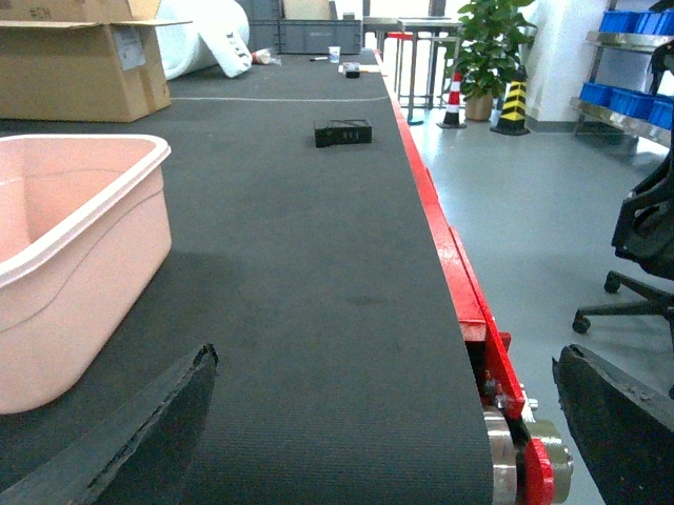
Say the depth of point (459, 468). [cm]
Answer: 31.9
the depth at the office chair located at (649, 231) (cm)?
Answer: 139.4
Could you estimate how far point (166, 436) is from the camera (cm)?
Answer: 8.1
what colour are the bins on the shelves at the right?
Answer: blue
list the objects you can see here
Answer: A cardboard box, a pale pink bin, a black block, a conveyor belt with a red edge, a potted plant, blue bins on shelves, an office chair and a traffic cone.
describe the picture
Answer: A gripper's view along a dark conveyor belt with a bin and a cardboard box on its left side, in a workshop with shelves and a plant behind.
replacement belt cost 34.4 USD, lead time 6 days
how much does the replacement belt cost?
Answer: 34.4 USD
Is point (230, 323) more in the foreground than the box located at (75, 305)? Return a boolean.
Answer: False
